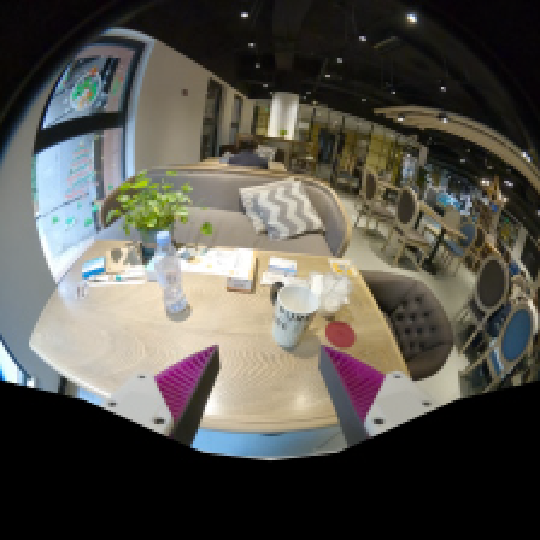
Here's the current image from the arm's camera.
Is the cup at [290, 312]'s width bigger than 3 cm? Yes
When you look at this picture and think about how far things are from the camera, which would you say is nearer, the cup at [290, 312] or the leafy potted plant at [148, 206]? cup
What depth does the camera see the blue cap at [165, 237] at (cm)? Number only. 40.3
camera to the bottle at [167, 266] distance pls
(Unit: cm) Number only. 41.8
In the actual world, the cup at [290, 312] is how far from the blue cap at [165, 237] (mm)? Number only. 303
